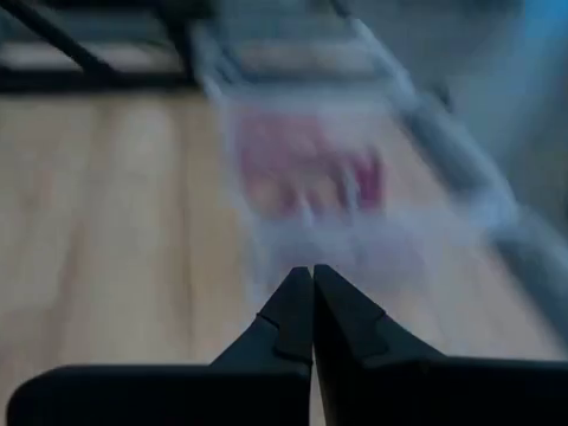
The surface at column 150, row 86 is less than 200 cm from camera, true?
[A] No [B] Yes
=> B
For the log: distance between the surface at column 232, row 77 and the surface at column 226, row 219?
[A] 21.9 cm [B] 32.8 cm [C] 14.6 cm
=> B
What's the distance to the surface at column 86, row 45 from the camera position?
[A] 128.8 cm [B] 72.8 cm
=> B
which one closer to camera, the surface at column 232, row 77 or the surface at column 150, row 279?
[A] the surface at column 232, row 77 [B] the surface at column 150, row 279
=> B
From this vantage point, how far off is the surface at column 226, row 219?
[A] 9.6 cm [B] 28.0 cm [C] 16.4 cm [D] 47.7 cm
=> D
How far is the surface at column 441, row 214 from where the picture was taken?
[A] 52.6 cm [B] 31.6 cm
=> A
